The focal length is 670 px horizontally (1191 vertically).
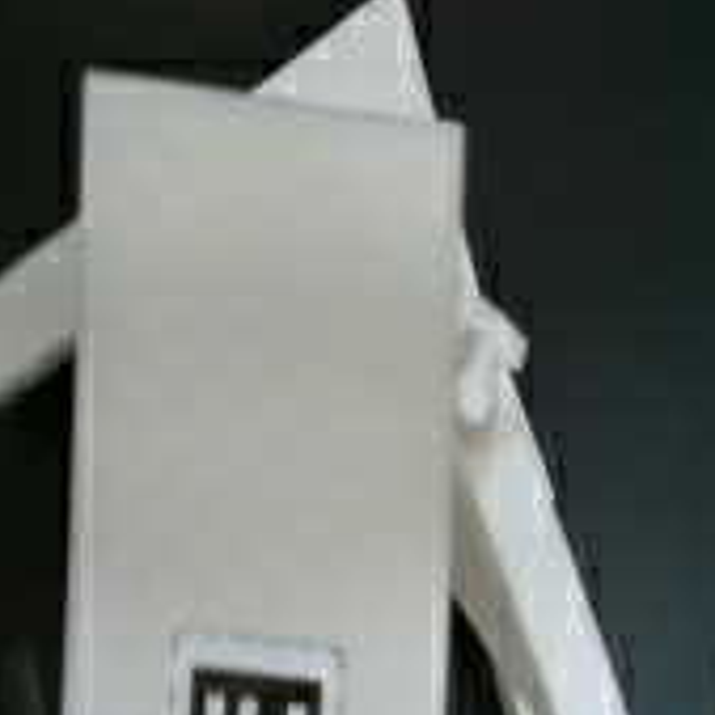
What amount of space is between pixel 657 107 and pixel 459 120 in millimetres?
82

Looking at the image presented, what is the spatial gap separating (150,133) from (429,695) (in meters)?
0.064

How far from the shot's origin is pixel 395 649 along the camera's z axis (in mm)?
102

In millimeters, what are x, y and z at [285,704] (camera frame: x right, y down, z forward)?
(-11, 30, 101)

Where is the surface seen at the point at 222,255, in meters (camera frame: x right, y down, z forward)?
(-0.020, -0.009, 0.100)

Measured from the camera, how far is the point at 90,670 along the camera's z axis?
98 millimetres

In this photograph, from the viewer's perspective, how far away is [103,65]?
25.8 cm

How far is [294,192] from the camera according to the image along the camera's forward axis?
3.95 inches

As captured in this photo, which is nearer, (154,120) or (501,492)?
(154,120)

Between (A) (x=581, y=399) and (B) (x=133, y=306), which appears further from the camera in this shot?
(A) (x=581, y=399)

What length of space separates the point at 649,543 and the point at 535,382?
6.0 cm

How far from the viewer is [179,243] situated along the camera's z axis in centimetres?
9.9

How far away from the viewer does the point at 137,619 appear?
0.324 feet

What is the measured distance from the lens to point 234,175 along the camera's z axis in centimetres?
10.0

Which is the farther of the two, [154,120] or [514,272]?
[514,272]

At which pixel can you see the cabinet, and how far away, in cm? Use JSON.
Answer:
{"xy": [260, 357], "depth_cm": 10.0}

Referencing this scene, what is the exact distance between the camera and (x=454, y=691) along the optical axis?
272 millimetres

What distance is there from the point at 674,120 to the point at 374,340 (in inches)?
8.85
